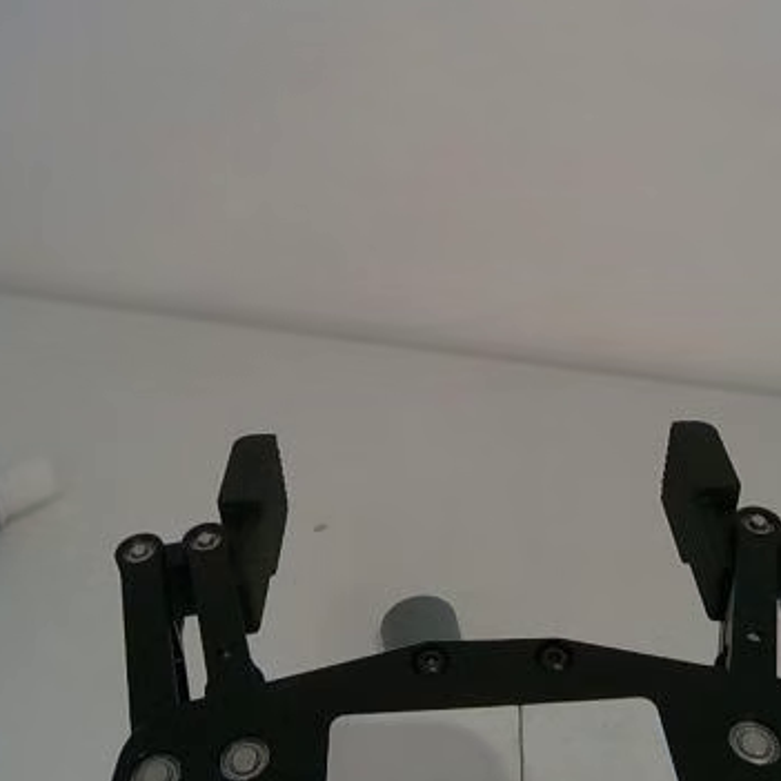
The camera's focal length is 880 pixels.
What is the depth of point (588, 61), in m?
0.40
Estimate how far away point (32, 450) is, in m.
0.40
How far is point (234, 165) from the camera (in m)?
0.46
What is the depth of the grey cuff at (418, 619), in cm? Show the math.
Physical size ≈ 2.5 cm
Edge pixels: (381, 625), (454, 615)
Apparent size = sqrt((454 - 381)^2 + (625 - 615)^2) = 74 px
Depth = focal length * physical size / apparent size = 880 * 2.5 / 74 = 29.7 cm
